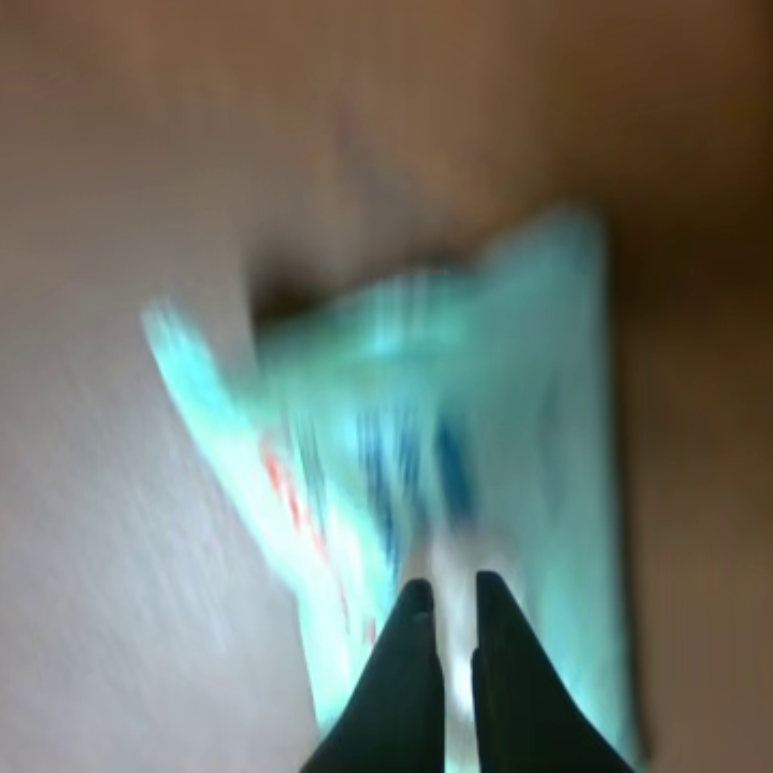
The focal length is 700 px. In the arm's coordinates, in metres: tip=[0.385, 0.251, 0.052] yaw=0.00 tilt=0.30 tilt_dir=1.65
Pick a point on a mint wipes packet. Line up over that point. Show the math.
Mint wipes packet: at (413, 419)
Spot straight below the gripper: (445, 506)
Error right in the picture ≈ -0.007 m
Error up in the picture ≈ 0.020 m
Picture right, in the arm's axes = (cos(yaw), sin(yaw)) = (cos(0.00), sin(0.00)) = (1.000, 0.000)
Picture up, in the arm's axes = (-sin(yaw), cos(yaw)) = (0.000, 1.000)
Move = error right · picture right + error up · picture up = -0.007 · (1.000, 0.000) + 0.020 · (0.000, 1.000) = (-0.007, 0.020) m
New position = tip + move = (0.385, 0.251) + (-0.007, 0.020) = (0.378, 0.271) m
Length of the move = √((-0.007)² + 0.020²) = 0.021 m
Lined up before moving (within 0.02 m)? 0.021 ≥ 0.02, so no
